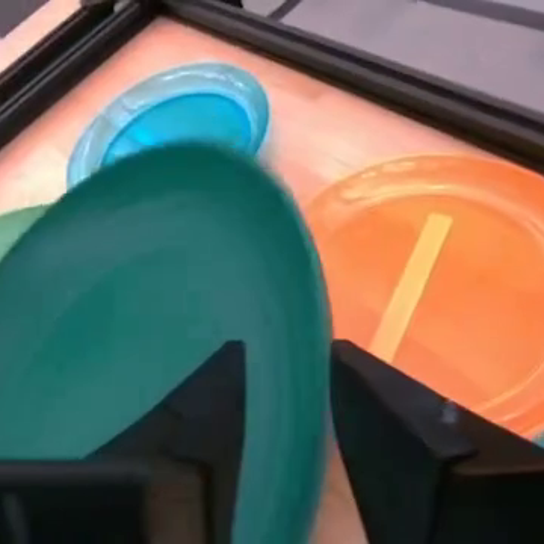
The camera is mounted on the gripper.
The orange plate at (466, 257) is located 0.173 m from the end effector's fingertips.
The gripper's remaining advance to be level with the translucent blue plate at (200, 103) is 0.301 m.
Measured from the fingertips, the dark green plate at (163, 266) is 0.085 m away.
The translucent blue plate at (200, 103) is positioned to the gripper's left.
